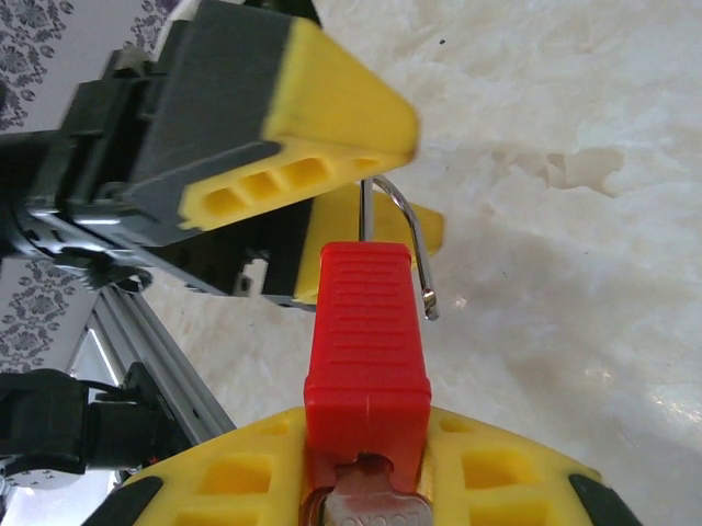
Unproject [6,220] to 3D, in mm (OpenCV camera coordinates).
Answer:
(-129, -18, 159)

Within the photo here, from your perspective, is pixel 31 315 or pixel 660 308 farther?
pixel 31 315

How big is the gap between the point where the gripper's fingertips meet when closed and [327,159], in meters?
0.060

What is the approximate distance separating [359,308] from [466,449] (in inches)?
1.22

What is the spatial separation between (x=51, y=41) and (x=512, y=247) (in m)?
0.609

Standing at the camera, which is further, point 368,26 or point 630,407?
point 368,26

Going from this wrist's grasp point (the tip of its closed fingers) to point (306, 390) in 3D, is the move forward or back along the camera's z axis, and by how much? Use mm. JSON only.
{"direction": "back", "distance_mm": 24}

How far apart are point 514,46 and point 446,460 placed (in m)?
0.297

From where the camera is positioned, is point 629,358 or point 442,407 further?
point 442,407

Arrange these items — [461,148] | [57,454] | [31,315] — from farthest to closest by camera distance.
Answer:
[31,315] > [57,454] > [461,148]

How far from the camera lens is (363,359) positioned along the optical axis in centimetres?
7.4

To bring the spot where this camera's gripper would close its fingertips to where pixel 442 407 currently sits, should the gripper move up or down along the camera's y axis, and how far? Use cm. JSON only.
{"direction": "down", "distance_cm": 4.6}

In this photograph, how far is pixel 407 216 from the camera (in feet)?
0.539

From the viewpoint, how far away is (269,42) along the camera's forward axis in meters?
0.098

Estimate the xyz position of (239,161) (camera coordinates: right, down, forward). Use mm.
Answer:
(-24, -23, 93)

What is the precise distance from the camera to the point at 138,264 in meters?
0.145

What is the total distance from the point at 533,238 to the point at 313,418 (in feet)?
0.683

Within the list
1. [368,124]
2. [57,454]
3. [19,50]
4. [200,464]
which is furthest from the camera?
[19,50]

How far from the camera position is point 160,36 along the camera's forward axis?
600 millimetres

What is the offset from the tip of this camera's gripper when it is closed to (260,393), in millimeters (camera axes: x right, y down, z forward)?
(-76, 69, 263)

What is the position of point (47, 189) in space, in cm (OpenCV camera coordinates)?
(-8.0, -2.1, 11.3)

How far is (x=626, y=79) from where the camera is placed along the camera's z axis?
0.232 m

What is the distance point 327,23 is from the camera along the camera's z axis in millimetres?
448

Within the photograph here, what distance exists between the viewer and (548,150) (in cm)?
25.0

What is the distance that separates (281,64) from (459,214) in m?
0.203

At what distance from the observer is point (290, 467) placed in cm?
6.7

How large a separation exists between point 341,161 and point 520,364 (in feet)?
0.573
